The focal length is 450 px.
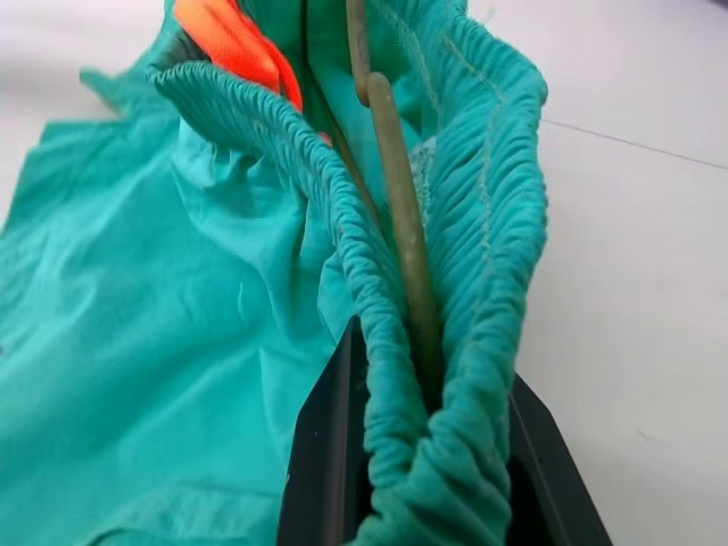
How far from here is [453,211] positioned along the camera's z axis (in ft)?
0.26

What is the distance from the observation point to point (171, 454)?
16.0 cm

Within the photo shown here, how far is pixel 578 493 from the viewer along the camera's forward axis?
0.195 feet

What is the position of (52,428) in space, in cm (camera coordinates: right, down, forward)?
(-11.4, 5.8, 16.6)

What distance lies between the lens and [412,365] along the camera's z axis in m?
0.07

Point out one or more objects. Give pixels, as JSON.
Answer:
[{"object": "wire hanger", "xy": [394, 205]}]

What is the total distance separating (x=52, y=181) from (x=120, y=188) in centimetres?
3.9

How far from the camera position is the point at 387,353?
0.06 m

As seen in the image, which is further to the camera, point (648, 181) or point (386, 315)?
point (648, 181)

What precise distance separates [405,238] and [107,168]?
21.7cm

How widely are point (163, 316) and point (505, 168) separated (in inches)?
6.07

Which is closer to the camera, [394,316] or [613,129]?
[394,316]

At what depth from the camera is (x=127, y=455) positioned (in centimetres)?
16.2

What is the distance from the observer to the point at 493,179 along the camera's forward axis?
2.96 inches

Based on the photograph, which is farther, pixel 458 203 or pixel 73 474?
pixel 73 474

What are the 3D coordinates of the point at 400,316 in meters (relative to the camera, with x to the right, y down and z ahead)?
(0.007, 0.007, 0.070)

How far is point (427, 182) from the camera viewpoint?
0.09 meters
